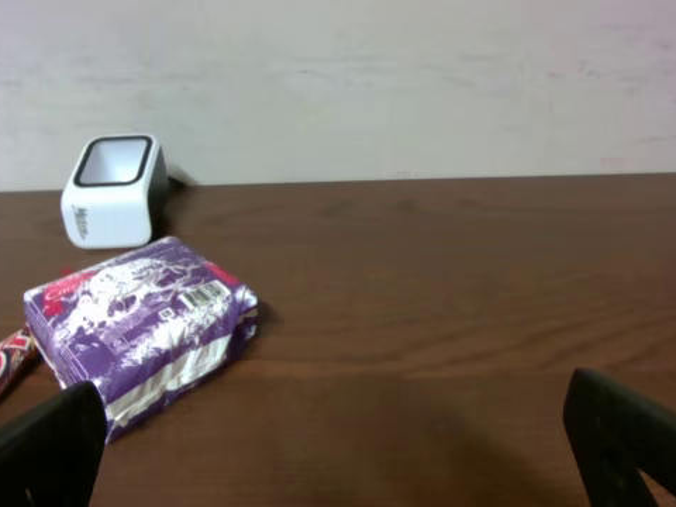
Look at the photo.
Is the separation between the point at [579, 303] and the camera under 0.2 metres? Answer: No.
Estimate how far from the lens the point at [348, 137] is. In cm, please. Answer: I'd estimate 58.2 centimetres.
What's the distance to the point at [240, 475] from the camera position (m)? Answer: The point at [240, 475] sits about 0.256 metres away.
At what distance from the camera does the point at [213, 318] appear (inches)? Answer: The point at [213, 318] sits about 11.6 inches away.
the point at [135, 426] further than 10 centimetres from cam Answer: Yes.
